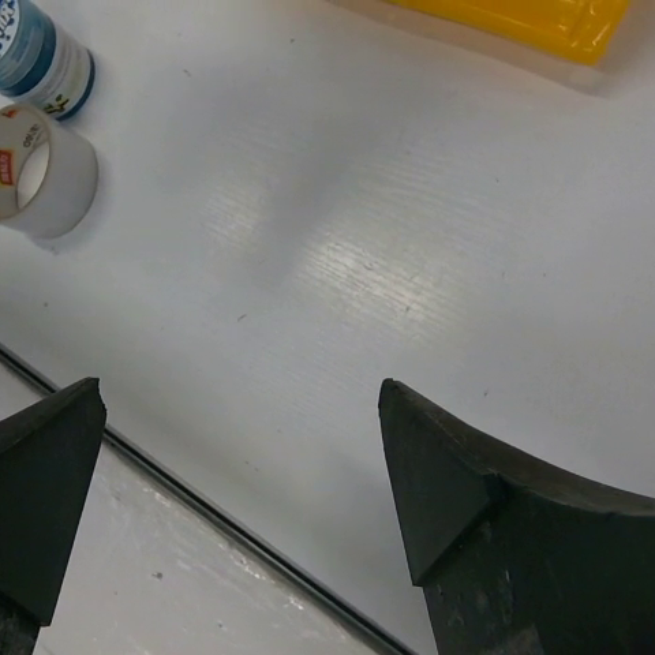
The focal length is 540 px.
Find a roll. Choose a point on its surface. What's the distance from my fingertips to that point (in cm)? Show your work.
Where the fingertips would meet: pixel (239, 392), depth ≈ 14.9 cm
Roll: pixel (17, 130), depth ≈ 39.1 cm
Forward = object depth - fingertip depth = 39.1 - 14.9 = 24.2 cm
Right of the fingertips ≈ -17.3 cm
Down from the fingertips ≈ -16.1 cm
Total distance = sqrt(forward^2 + right^2 + down^2) = sqrt(24.2^2 + (-17.3)^2 + (-16.1)^2) = 33.8 cm
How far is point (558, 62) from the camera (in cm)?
27.6
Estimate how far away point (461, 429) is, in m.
0.105
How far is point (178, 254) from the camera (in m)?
0.356
